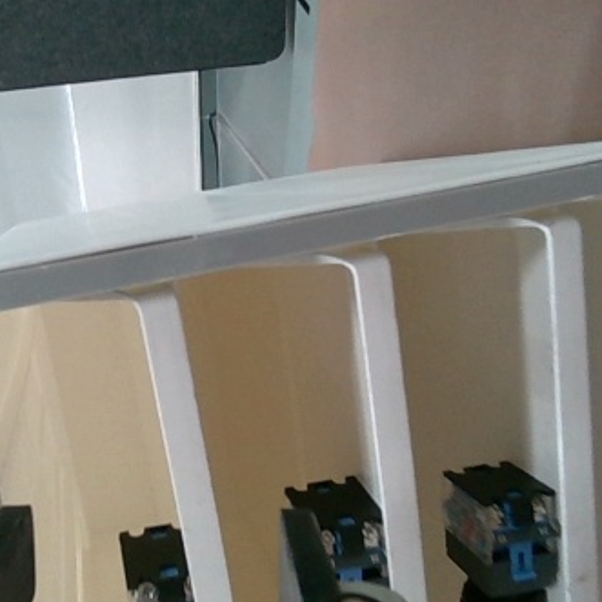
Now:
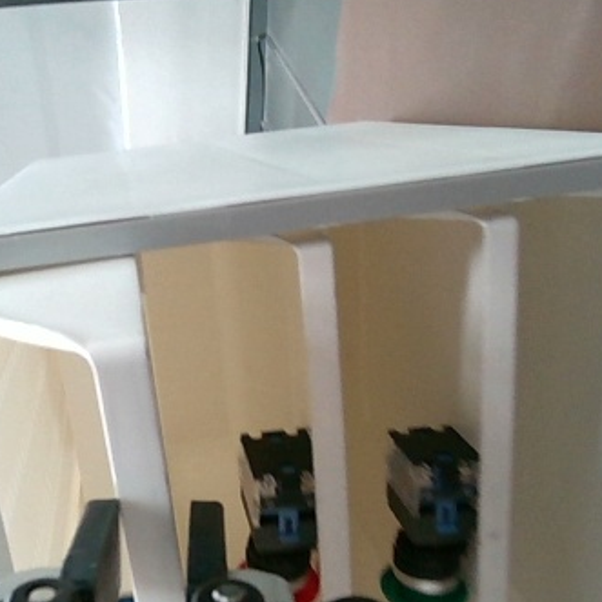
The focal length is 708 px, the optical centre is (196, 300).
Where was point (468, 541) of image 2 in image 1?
[547, 588]
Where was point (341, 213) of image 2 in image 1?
[399, 221]
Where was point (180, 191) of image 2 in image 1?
[210, 216]
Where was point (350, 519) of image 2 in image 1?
[425, 572]
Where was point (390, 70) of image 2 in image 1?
[372, 114]
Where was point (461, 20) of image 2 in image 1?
[448, 55]
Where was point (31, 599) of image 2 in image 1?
on the gripper
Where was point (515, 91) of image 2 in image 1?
[517, 116]
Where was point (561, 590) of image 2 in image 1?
out of view
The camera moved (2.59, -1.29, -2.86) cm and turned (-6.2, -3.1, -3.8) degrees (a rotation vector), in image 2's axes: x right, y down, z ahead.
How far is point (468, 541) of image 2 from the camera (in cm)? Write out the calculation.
Same point in image 1: (547, 588)
Lens distortion: small
Corrected for the turn = (547, 588) rotated by (6.2, 3.1, 3.8) degrees = (564, 532)
Disparity in x = 564 − 468 = 96 px
Pixels from centre = 564 − 196 = 368 px
Depth = (focal length × move right − pixels from centre × move ahead) ÷ disparity = (708 × 2.59 − 368 × (-2.86)) ÷ 96 = (1833.72 − (-1052.48)) ÷ 96 = 2886.2 ÷ 96 = 30.1 cm
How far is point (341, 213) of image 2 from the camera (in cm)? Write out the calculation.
Same point in image 1: (399, 221)
Lens distortion: small
Corrected for the turn = (399, 221) rotated by (6.2, 3.1, 3.8) degrees = (453, 156)
Disparity in x = 453 − 341 = 112 px
Pixels from centre = 453 − 196 = 257 px
Depth = (focal length × move right − pixels from centre × move ahead) ÷ disparity = (708 × 2.59 − 257 × (-2.86)) ÷ 112 = (1833.72 − (-735.02)) ÷ 112 = 2568.74 ÷ 112 = 22.9 cm
